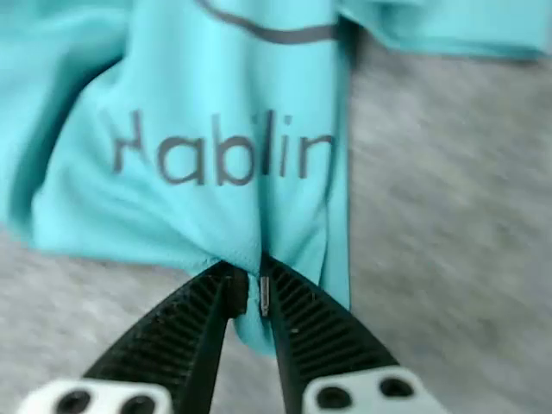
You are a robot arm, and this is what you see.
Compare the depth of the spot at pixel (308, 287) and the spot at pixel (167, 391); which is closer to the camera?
spot at pixel (167, 391)
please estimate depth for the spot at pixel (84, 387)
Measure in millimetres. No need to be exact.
73
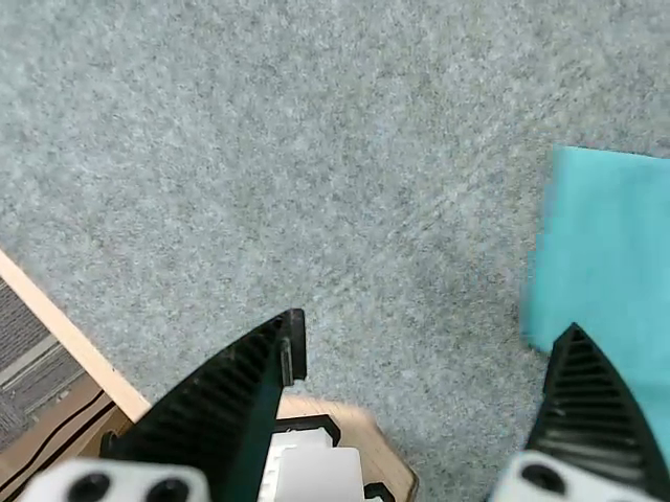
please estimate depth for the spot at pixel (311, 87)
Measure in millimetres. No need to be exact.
235
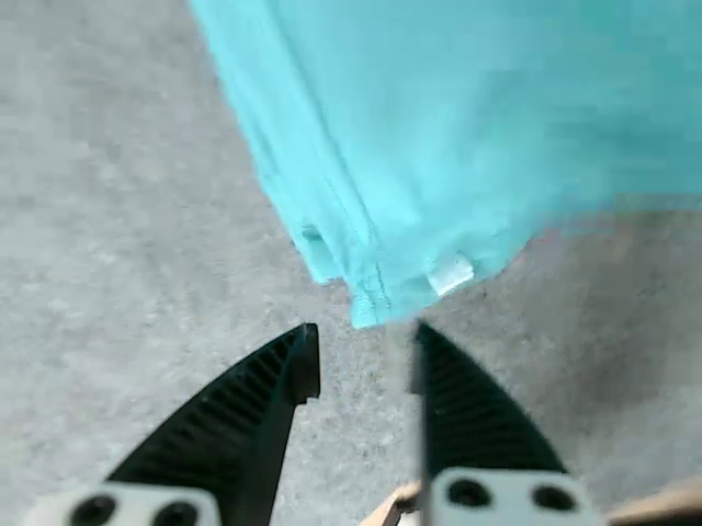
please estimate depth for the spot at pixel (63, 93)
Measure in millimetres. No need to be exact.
165
